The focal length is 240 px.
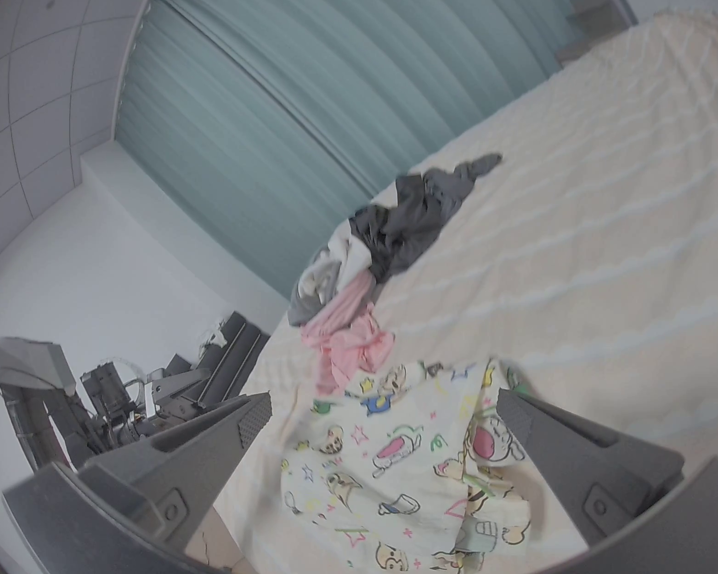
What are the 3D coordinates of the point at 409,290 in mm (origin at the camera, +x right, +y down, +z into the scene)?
(94, 7, 431)

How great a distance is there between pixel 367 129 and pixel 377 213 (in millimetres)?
1059

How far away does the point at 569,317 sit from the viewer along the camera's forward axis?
0.583 feet

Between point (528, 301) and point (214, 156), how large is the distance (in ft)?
7.241

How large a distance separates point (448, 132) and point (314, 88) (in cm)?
81.9

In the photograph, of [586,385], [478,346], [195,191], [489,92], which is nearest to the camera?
[586,385]

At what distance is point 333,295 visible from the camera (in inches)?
19.00

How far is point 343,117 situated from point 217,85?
3.164 ft

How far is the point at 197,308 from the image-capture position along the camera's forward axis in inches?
82.01

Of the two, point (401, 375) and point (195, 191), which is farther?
point (195, 191)

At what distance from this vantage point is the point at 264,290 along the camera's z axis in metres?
2.519

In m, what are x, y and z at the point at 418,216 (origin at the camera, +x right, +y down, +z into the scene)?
(0.119, -0.142, 0.455)

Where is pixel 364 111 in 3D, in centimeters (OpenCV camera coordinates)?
(1.4, -99.7, 115.7)

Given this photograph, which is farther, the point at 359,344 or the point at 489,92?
the point at 489,92

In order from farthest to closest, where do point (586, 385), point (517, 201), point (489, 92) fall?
point (489, 92) > point (517, 201) > point (586, 385)

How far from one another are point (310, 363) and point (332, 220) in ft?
4.574

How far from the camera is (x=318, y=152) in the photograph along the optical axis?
140.2cm

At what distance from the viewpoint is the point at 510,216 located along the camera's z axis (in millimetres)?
335

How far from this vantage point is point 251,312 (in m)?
2.357

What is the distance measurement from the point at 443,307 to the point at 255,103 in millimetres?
1719

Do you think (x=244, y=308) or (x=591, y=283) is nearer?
(x=591, y=283)

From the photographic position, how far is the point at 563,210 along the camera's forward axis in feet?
0.816

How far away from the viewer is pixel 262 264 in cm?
235.5
